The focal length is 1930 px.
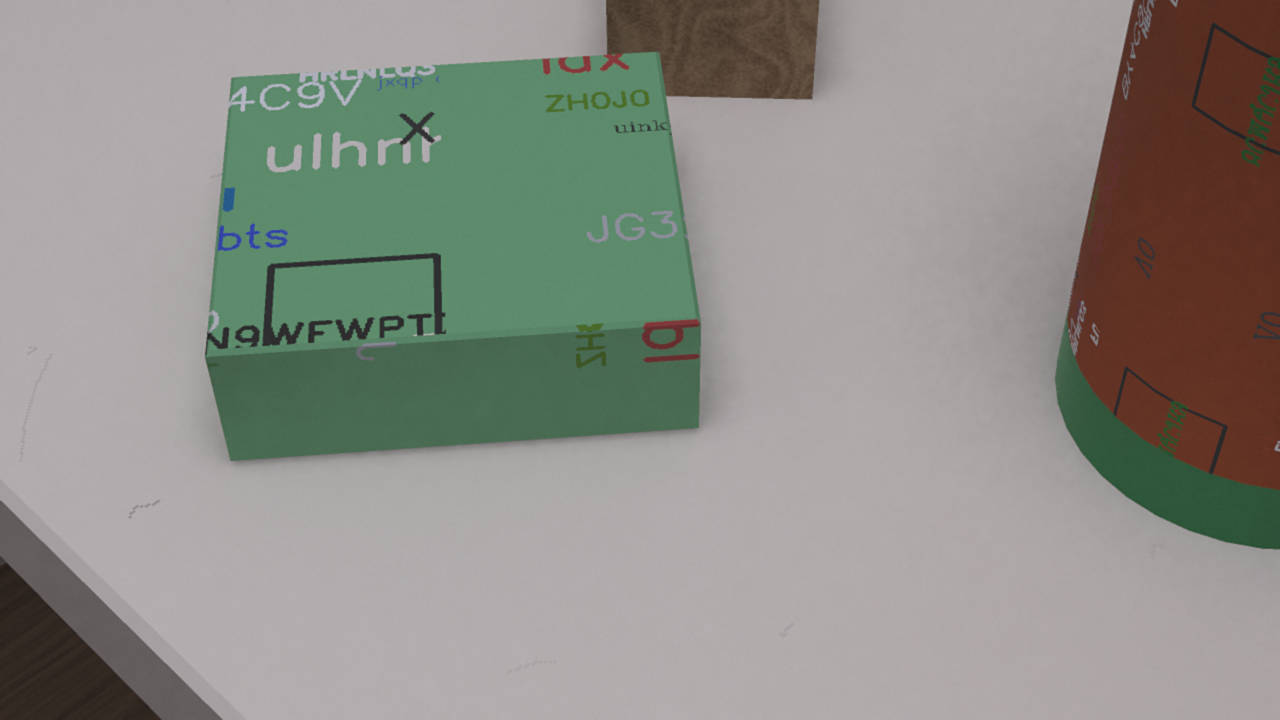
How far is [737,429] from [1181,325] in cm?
8.0

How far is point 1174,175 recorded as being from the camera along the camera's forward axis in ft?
0.92

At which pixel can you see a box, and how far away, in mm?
(451,258), 328 mm

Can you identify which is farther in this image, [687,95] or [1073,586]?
[687,95]

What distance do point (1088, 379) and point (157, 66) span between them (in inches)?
8.19

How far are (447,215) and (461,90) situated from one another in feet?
0.11

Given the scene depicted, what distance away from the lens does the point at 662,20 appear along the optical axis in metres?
0.39

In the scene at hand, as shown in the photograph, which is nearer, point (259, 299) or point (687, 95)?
point (259, 299)

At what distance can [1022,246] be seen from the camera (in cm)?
36.9

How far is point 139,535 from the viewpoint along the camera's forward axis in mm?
322

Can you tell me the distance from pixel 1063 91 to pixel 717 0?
77 millimetres

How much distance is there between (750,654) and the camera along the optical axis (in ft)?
1.00

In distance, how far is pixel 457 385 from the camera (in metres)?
0.32

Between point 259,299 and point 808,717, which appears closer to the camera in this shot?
point 808,717

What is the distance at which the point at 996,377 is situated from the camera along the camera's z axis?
34.6 centimetres

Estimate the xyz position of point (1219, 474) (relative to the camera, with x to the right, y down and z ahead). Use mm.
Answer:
(93, 18, 309)

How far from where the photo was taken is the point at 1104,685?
0.30 metres

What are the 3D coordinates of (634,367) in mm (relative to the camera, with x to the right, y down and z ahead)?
(-1, 1, 324)
